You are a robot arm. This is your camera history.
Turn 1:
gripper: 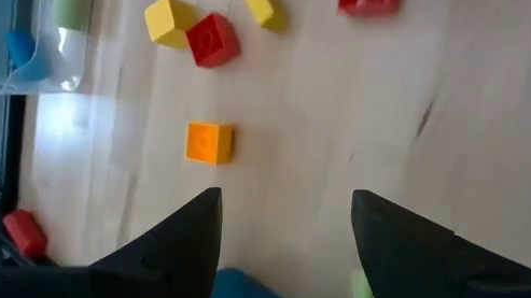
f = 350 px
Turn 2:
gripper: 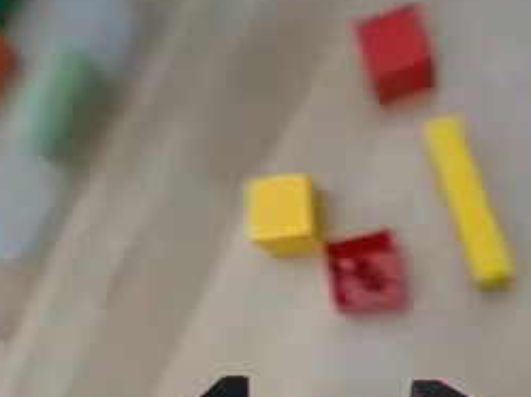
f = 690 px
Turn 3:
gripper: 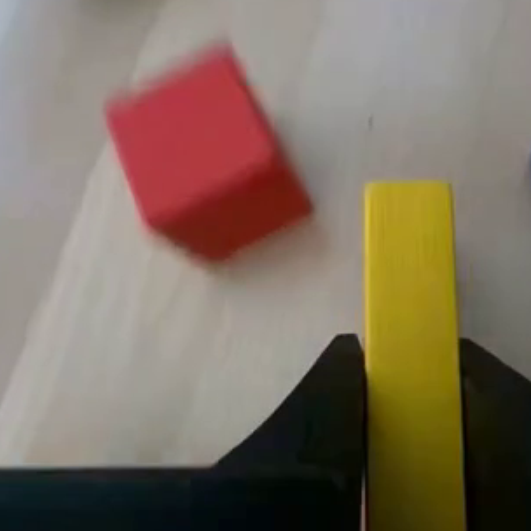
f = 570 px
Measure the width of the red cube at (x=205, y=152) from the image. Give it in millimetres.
29
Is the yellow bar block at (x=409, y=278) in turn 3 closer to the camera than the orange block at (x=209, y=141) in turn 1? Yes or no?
yes
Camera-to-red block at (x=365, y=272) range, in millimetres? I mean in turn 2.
308
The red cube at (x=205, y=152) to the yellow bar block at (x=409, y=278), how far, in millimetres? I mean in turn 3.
48
